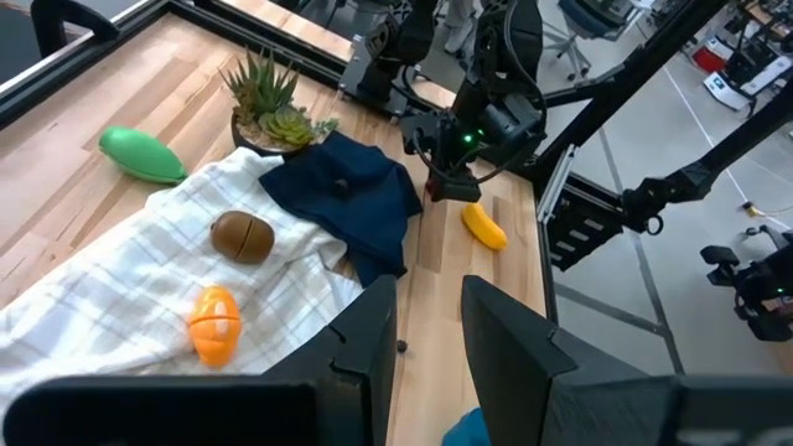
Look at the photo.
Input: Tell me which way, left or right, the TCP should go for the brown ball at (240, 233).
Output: left
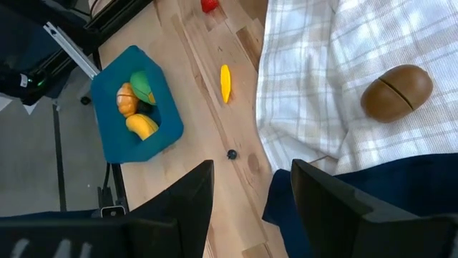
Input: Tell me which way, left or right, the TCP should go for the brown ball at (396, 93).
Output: right
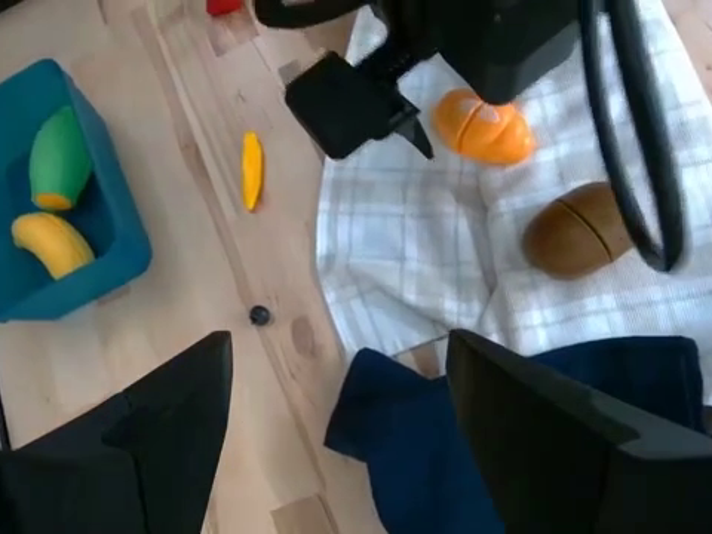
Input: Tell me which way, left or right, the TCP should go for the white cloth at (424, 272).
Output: right
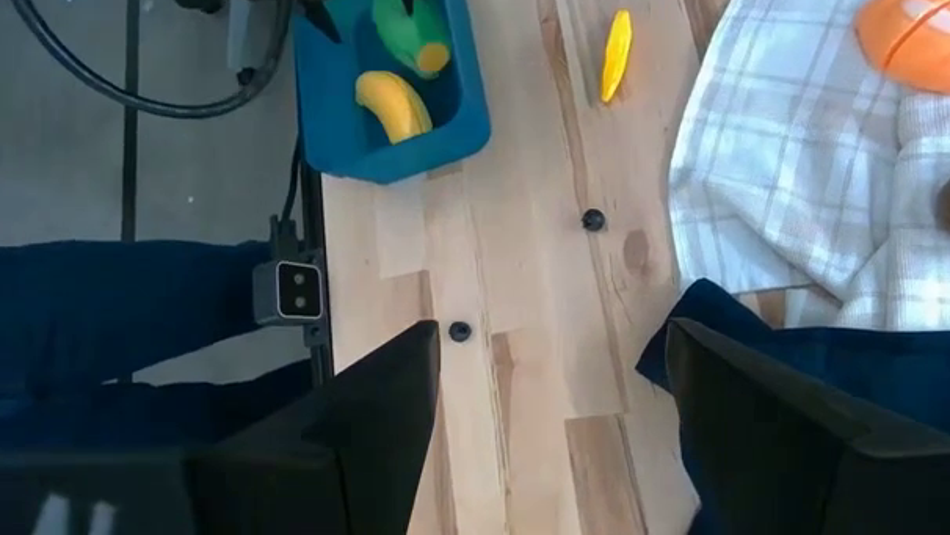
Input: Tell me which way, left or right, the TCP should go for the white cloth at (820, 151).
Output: right
